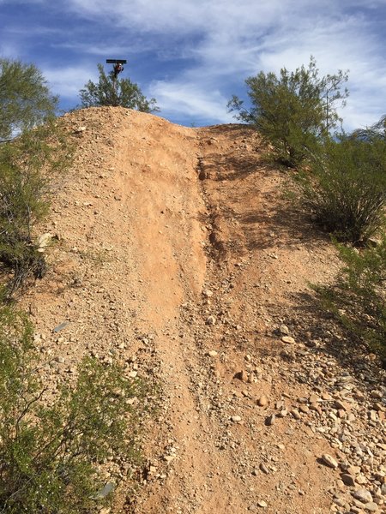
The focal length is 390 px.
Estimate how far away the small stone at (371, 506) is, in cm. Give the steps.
Endpoints: (364, 507), (378, 507)
Real span: about 12.1 cm
Apparent span = 378 - 364 = 14 px
Distance from the camera = focal length * real span / apparent span = 390 * 12.1 / 14 = 337.1 cm
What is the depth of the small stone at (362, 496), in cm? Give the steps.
Endpoints: (354, 491), (372, 500)
Real span: about 18.4 cm
Apparent span = sqrt((372 - 354)^2 + (500 - 491)^2) = 20 px
Distance from the camera = focal length * real span / apparent span = 390 * 18.4 / 20 = 358.8 cm
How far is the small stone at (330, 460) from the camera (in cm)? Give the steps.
Endpoints: (322, 454), (336, 468)
Real span: about 19.3 cm
Apparent span = sqrt((336 - 322)^2 + (468 - 454)^2) = 20 px
Distance from the camera = focal length * real span / apparent span = 390 * 19.3 / 20 = 376.4 cm
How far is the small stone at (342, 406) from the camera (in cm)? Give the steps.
Endpoints: (333, 402), (348, 407)
Real span: about 17.3 cm
Apparent span = sqrt((348 - 333)^2 + (407 - 402)^2) = 16 px
Distance from the camera = focal length * real span / apparent span = 390 * 17.3 / 16 = 421.7 cm
